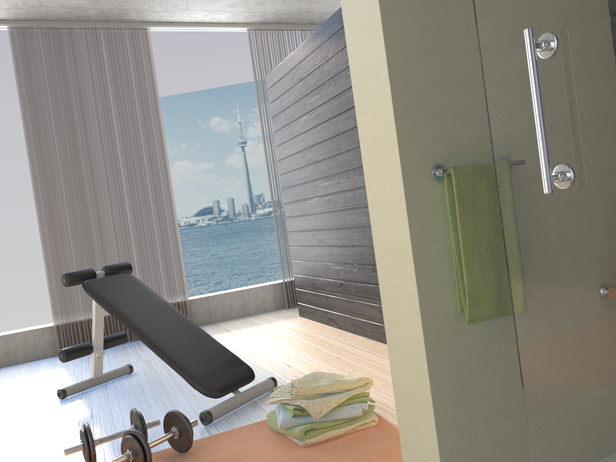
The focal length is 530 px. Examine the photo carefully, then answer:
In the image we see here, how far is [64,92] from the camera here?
449 cm

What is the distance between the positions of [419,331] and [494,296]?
224 millimetres

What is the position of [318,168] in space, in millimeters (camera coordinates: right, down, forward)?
(78, -462, 3956)

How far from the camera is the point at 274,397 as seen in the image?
2259 mm

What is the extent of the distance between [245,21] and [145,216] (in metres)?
2.05

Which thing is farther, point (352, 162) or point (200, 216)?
point (200, 216)

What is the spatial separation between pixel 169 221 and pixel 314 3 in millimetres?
2361

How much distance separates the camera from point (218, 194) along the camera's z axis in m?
34.7

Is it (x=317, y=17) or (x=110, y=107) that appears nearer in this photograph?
(x=110, y=107)

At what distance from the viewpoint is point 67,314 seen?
14.6 feet

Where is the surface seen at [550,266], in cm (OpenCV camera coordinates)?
(47, 7, 104)

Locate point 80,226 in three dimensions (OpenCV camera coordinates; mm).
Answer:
(-1918, -38, 4507)

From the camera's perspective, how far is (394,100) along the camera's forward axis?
1.41m

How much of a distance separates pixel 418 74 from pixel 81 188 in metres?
3.79

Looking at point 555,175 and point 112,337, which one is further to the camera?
point 112,337

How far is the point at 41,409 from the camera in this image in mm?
3036

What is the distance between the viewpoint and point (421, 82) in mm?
1448

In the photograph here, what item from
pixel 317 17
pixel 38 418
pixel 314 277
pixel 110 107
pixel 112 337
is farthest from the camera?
pixel 317 17

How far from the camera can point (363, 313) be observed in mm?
3627

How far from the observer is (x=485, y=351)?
151cm

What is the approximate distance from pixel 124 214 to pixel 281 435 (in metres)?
3.02

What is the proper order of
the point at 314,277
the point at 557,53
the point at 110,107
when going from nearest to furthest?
the point at 557,53 → the point at 314,277 → the point at 110,107

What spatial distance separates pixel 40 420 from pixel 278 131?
282 cm
